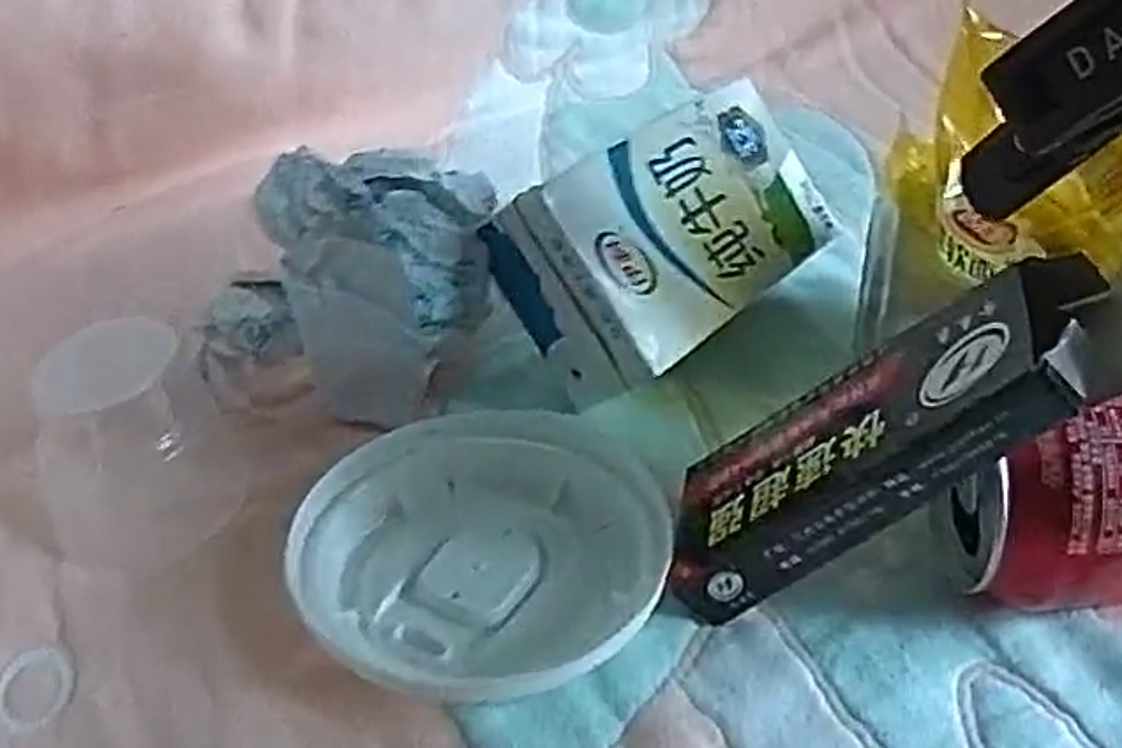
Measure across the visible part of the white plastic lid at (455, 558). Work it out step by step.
Actual size ~ 9.7 cm
Edges: (281, 558), (667, 558)
Apparent size = 667 - 281 = 386 px
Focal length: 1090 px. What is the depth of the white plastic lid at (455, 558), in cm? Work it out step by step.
Distance = focal length * actual size / apparent size = 1090 * 9.7 / 386 = 27.4 cm
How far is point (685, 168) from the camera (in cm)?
31.4
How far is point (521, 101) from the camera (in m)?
0.477
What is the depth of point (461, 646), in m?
0.258
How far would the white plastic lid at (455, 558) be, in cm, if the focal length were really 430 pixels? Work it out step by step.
Distance = focal length * actual size / apparent size = 430 * 9.7 / 386 = 10.8 cm
